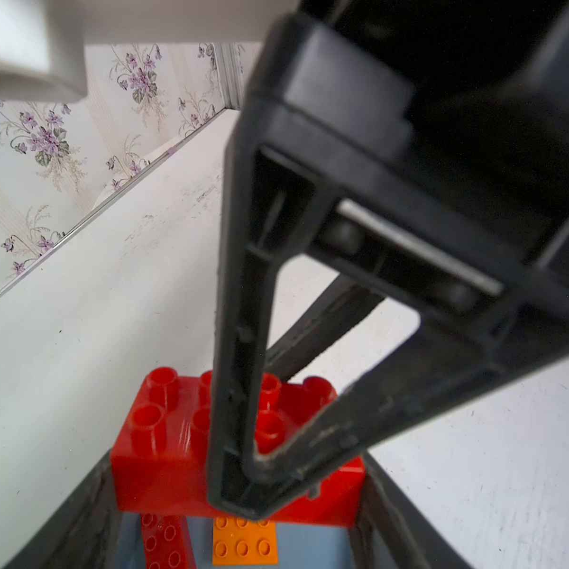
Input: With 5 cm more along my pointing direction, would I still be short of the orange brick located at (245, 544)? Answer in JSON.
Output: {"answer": true}
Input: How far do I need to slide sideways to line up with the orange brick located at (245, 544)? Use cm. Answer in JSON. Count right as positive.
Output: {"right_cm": 0.5}
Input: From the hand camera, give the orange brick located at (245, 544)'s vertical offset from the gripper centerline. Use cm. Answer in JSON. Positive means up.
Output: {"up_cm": -18.0}
